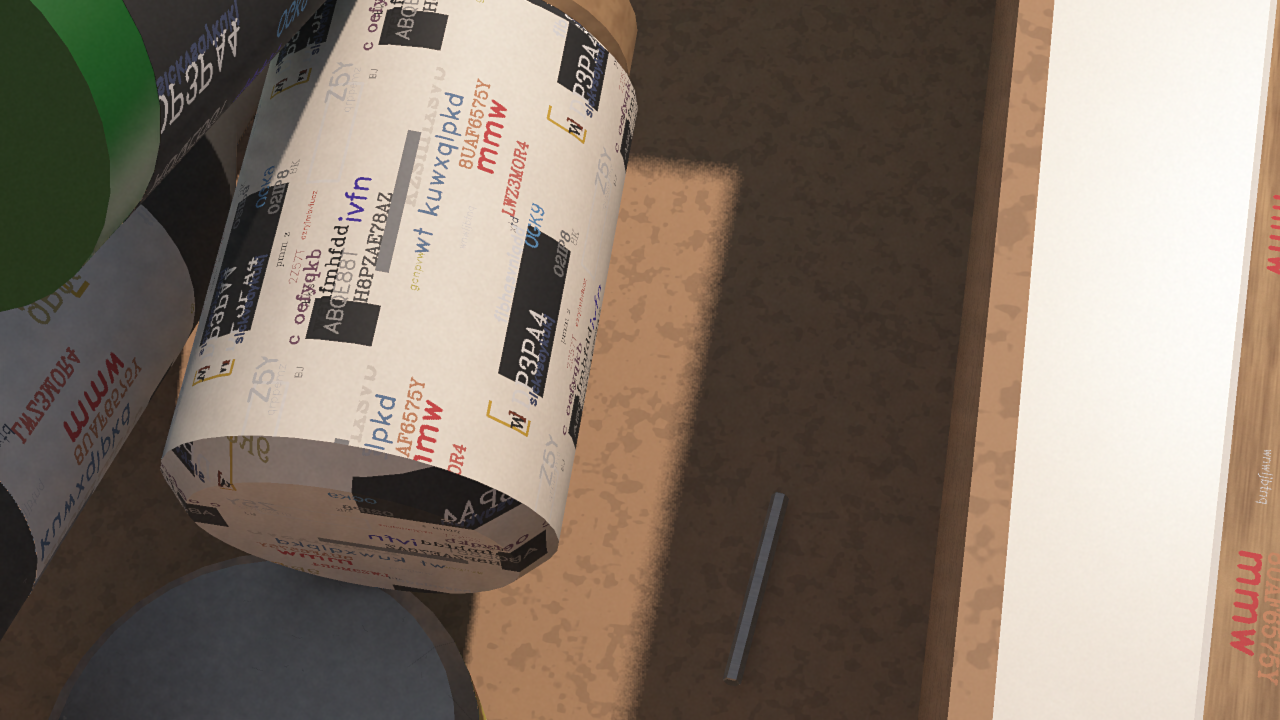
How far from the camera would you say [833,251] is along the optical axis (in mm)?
436

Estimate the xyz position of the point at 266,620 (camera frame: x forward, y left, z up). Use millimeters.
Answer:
(354, 73, -51)

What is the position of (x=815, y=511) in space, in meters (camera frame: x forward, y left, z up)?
(0.399, -0.038, -0.033)

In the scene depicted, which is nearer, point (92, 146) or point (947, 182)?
point (92, 146)

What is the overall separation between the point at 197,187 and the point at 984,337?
0.212 metres

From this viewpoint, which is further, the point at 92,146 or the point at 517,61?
the point at 517,61

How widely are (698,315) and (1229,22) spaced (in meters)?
0.164

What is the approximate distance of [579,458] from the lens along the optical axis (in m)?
0.410

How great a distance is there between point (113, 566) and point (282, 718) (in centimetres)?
8.1

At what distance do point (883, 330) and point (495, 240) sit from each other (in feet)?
0.443

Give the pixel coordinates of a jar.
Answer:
[411, 292]

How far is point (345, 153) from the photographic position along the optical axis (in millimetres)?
319

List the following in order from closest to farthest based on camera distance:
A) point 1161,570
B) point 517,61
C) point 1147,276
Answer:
point 517,61, point 1161,570, point 1147,276

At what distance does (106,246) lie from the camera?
1.171ft

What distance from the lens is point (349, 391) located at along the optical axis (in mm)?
300

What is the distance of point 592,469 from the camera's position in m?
0.408

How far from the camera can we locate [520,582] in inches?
15.51

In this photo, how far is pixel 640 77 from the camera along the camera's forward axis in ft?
1.543
